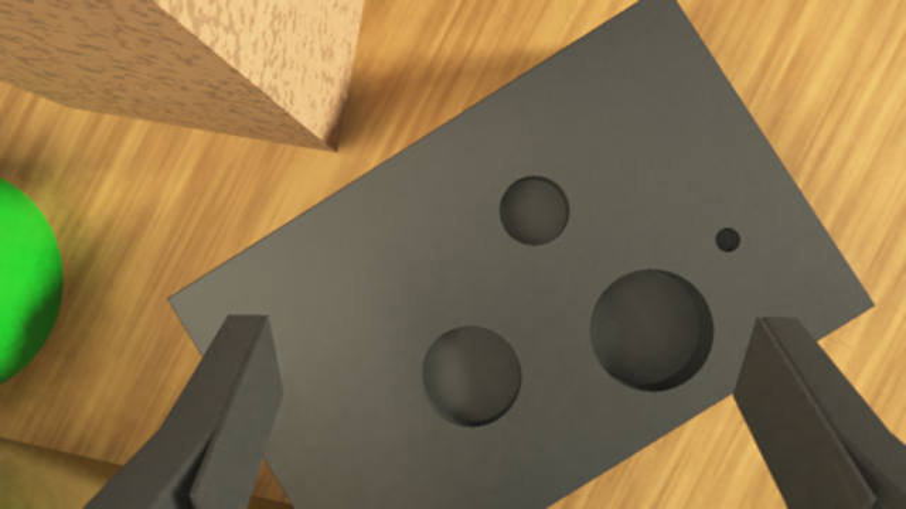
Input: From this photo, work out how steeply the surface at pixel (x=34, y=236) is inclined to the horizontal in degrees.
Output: 89°
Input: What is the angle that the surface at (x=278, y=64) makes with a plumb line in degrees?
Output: 0°
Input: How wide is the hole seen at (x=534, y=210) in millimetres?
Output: 20mm
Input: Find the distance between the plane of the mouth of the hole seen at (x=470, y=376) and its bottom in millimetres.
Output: 7mm
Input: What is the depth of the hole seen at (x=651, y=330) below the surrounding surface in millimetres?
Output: 12mm
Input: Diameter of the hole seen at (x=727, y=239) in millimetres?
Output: 7mm
